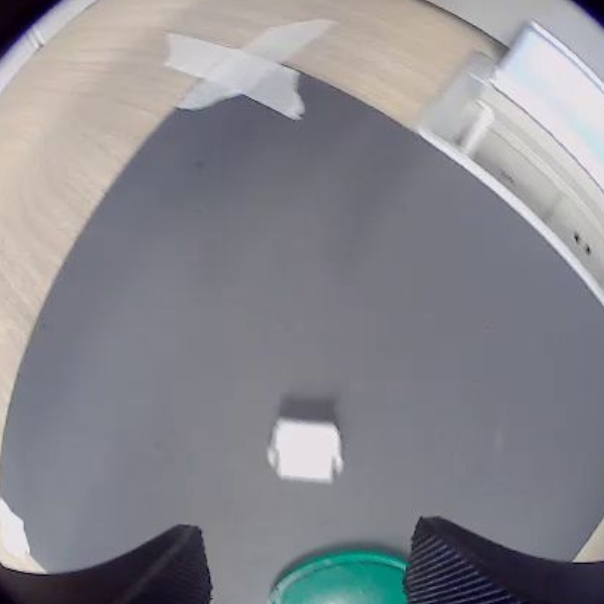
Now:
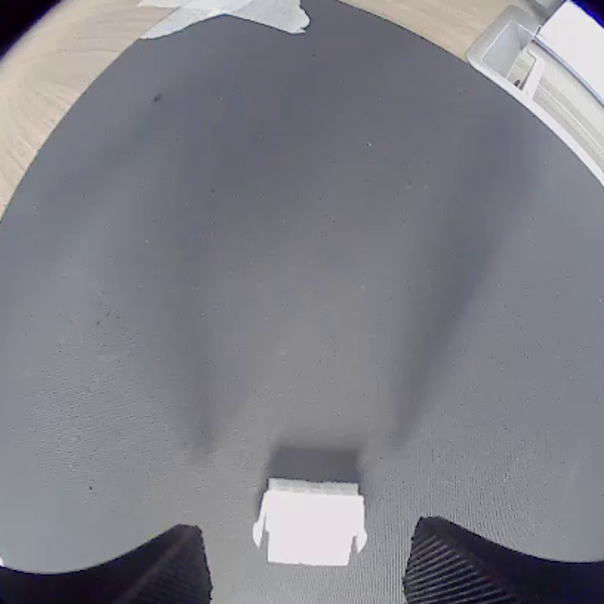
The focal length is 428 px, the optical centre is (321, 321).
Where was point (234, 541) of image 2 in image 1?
[254, 465]
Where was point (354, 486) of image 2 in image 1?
[333, 423]
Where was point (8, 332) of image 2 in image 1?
[86, 327]
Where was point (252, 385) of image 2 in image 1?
[269, 356]
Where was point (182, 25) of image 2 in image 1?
[210, 101]
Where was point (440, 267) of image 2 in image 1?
[384, 284]
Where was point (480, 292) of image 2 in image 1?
[411, 299]
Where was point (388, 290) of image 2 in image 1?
[351, 299]
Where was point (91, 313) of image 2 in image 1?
[162, 313]
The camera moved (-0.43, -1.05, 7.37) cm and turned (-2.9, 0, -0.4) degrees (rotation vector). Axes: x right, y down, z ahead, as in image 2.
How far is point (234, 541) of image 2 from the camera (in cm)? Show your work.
Match in image 1: (254, 465)
Lens distortion: too large to triangulate
Depth ≈ 10.5 cm
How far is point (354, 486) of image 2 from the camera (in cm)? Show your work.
Match in image 1: (333, 423)
Lens distortion: too large to triangulate
Depth ≈ 10.7 cm
